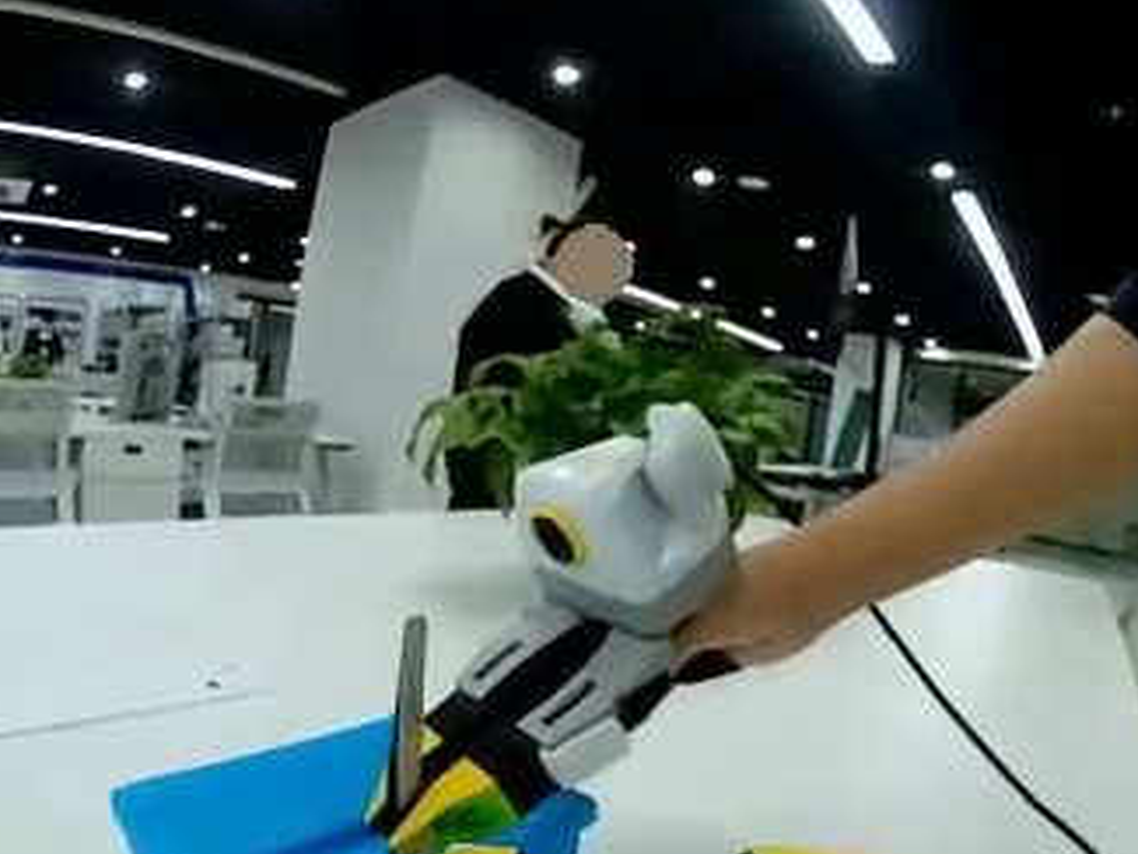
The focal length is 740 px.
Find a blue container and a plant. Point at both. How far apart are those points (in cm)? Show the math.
Blue container: pixel (250, 848), depth: about 26.9 cm
Plant: pixel (530, 411), depth: about 75.4 cm
Gap across the image: about 26.4 cm
Depth gap = 75.4 - 26.9 = 48.5 cm
Distance = sqrt(gap across the image^2 + depth gap^2) = sqrt(26.4^2 + 48.5^2) = 55.2 cm
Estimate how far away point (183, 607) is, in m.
0.58
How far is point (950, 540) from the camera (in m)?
0.30
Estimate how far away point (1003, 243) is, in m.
4.47
